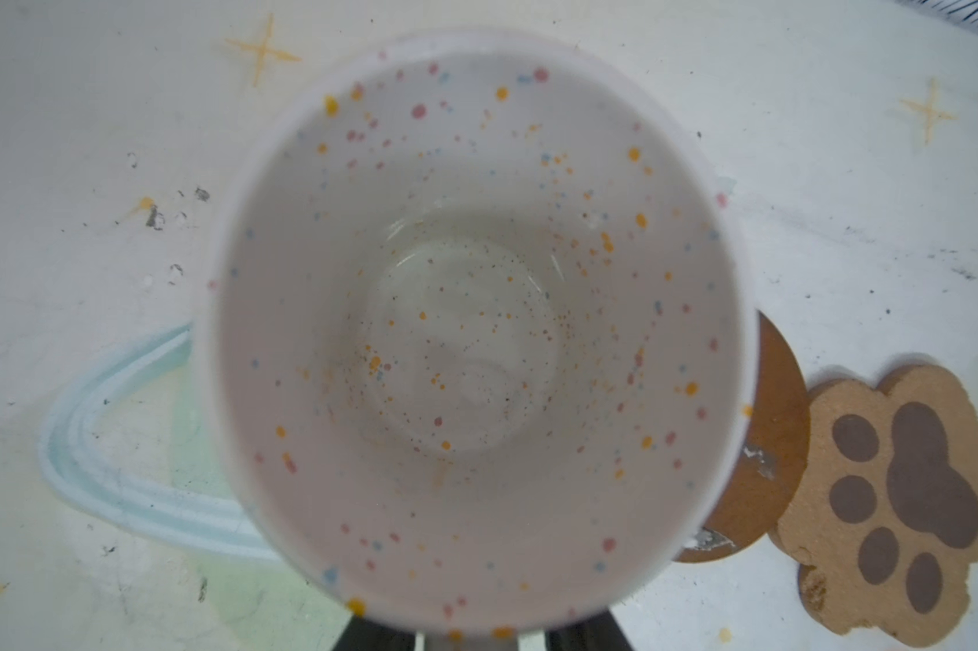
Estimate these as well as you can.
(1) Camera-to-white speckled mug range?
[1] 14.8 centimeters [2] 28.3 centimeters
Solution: 1
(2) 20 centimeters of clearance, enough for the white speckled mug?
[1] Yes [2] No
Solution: 1
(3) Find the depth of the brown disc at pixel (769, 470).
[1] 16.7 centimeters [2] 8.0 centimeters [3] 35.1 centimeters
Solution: 1
